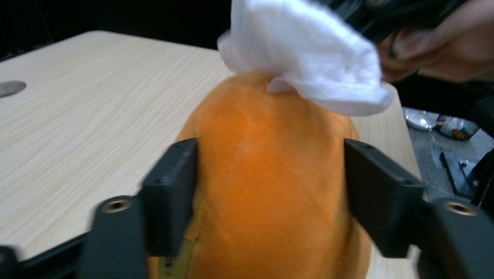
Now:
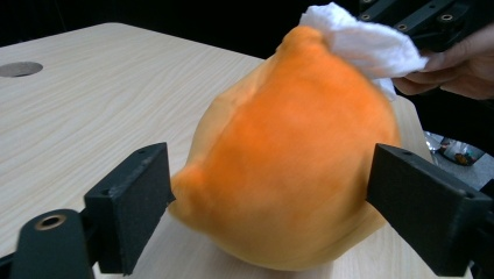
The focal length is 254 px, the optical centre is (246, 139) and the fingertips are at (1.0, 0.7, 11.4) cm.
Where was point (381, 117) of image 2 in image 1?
[342, 118]
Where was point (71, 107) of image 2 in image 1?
[56, 123]
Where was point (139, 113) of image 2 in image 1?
[123, 123]
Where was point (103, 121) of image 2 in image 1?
[88, 135]
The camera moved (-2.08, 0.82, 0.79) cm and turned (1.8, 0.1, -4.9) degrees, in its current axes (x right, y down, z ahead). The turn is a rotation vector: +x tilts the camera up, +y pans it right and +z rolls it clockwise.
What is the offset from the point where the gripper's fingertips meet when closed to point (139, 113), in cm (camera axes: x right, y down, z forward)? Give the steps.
Match in image 1: (123, 123)
Lens distortion: small
With the camera's turn undone = (123, 123) rotated by (-1.8, -0.1, 4.9) degrees = (124, 121)
Disparity in x = 124 - 139 = -15 px
Pixels from centre = 124 - 246 = -122 px
Depth = (focal length * move right - pixels from centre * move ahead) / disparity = (254 * (-2.08) - (-122) * 0.79) / (-15) = (-528.32 - (-96.38)) / (-15) = -431.94 / (-15) = 28.8 cm
Right of the camera ~ -12.3 cm
Down from the camera ~ -3.0 cm
From the fingertips = (right, down, depth) - fingertips = (-12.3, -3.0, 28.8) - (1.0, 0.7, 11.4) = (-13.3, -3.7, 17.4) cm
Between the fingers? no
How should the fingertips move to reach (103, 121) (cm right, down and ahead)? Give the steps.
Match in image 1: (88, 135)
Lens distortion: small
With the camera's turn undone = (88, 135) rotated by (-1.8, -0.1, 4.9) degrees = (88, 129)
Disparity in x = 88 - 103 = -15 px
Pixels from centre = 88 - 246 = -158 px
Depth = (focal length * move right - pixels from centre * move ahead) / disparity = (254 * (-2.08) - (-158) * 0.79) / (-15) = (-528.32 - (-124.82)) / (-15) = -403.5 / (-15) = 26.9 cm
Right of the camera ~ -15.4 cm
Down from the camera ~ -2.0 cm
From the fingertips = (right, down, depth) - fingertips = (-15.4, -2.0, 26.9) - (1.0, 0.7, 11.4) = (-16.4, -2.7, 15.5) cm
Between the fingers? no
